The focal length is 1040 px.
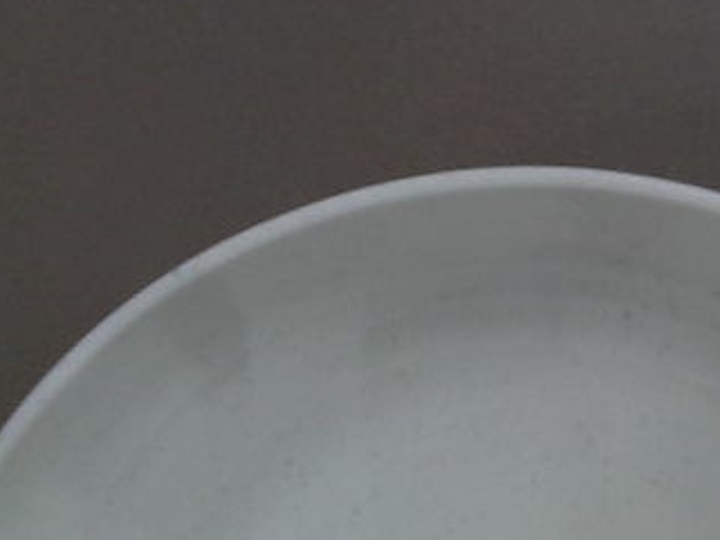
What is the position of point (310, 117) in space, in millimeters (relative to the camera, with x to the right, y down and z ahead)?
(-9, -27, 189)

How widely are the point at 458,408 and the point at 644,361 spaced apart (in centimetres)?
3.2

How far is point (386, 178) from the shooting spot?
186mm

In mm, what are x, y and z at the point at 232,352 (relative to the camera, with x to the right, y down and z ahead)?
(-20, 13, 170)

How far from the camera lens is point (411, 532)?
17.6 cm

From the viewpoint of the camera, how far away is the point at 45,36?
0.201m

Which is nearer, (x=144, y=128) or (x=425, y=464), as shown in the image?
(x=425, y=464)

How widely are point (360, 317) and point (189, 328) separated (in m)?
0.027

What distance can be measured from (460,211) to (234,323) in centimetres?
4.0

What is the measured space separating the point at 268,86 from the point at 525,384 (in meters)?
0.071

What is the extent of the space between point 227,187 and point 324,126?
21 mm

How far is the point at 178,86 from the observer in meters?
0.195

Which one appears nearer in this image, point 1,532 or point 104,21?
point 1,532

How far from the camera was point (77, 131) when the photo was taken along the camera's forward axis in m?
0.199

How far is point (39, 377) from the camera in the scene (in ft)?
0.653

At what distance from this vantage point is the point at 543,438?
0.563 ft

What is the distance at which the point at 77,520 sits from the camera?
0.174 metres

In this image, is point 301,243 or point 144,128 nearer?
point 301,243

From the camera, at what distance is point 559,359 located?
0.170m

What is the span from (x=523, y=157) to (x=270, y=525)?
7.7cm

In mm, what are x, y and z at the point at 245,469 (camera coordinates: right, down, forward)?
(-19, 34, 178)
